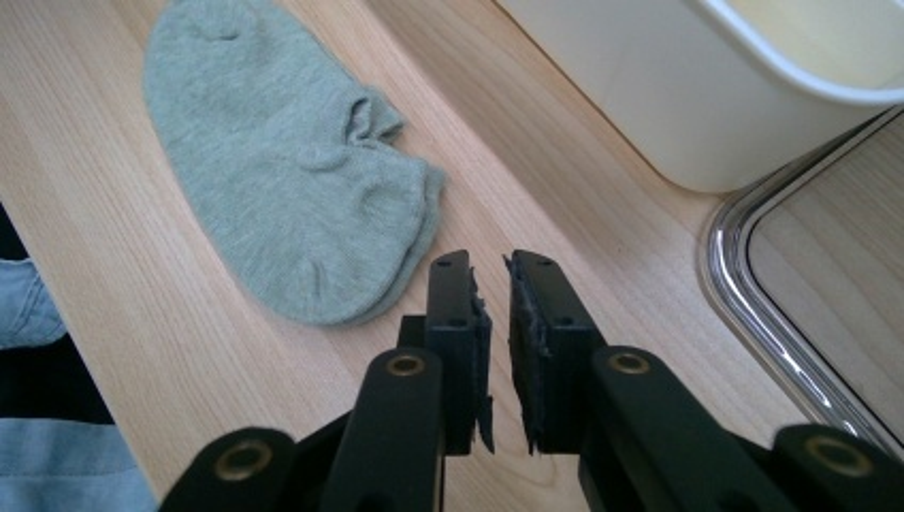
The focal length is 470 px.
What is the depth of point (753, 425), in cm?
15.6
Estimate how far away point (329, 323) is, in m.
0.17
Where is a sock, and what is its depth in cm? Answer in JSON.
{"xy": [314, 203], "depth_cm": 18.2}
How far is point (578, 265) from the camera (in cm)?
17.2
